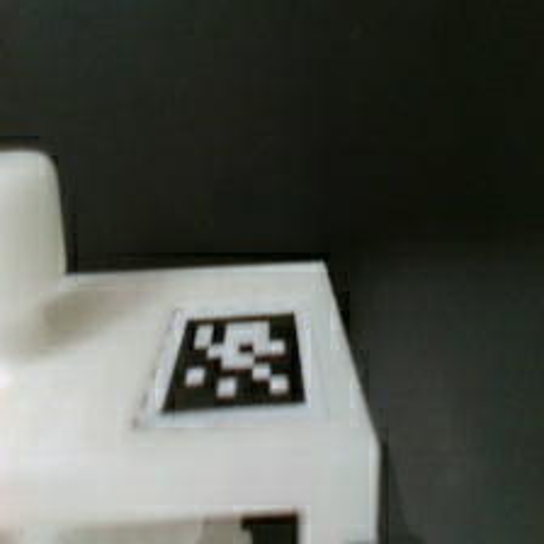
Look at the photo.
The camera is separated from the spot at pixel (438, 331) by 10 centimeters.
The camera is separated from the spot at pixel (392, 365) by 10 centimeters.
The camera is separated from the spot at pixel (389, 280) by 9 centimeters.
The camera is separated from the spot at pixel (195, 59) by 9 centimeters.
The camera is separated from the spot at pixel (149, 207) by 9 centimeters.
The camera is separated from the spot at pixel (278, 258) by 9 centimeters.
